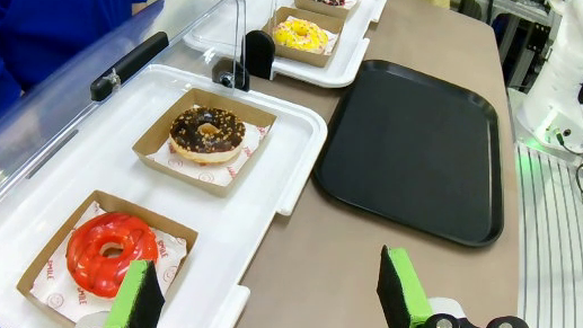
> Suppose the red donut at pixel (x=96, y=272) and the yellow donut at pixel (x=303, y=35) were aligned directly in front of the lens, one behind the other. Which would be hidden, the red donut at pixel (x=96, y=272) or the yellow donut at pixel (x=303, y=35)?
the yellow donut
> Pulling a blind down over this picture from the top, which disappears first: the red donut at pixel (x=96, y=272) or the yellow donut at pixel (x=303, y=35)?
the yellow donut
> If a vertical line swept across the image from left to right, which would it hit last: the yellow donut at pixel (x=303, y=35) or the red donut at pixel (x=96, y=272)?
the yellow donut
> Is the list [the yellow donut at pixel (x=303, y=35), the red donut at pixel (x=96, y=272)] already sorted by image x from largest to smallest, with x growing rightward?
yes
